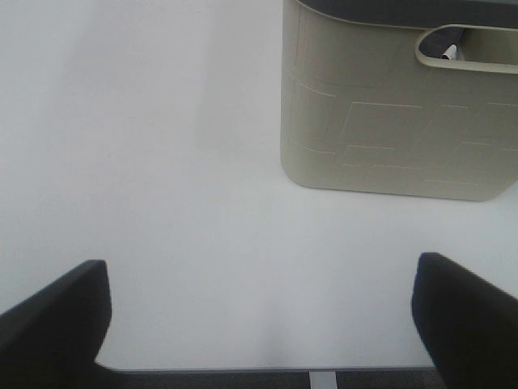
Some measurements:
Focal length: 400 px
how much to move the arm left or right and up or down so it lines up with the beige basket located at (396,121)
Right 3.9 inches, up 0.4 inches.

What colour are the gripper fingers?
Black.

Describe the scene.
A beige plastic container with a dark rim and a handle opening stands on a plain white surface. Something dark and white is partly visible inside it. Two dark gripper fingers show at the lower left and right edges.

How far ahead of the fingertips is the beige basket located at (396,121), measured along the gripper's pointing direction?
6.8 inches.

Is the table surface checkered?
No, it's plain.

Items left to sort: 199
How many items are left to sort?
There are 199 items left to sort.

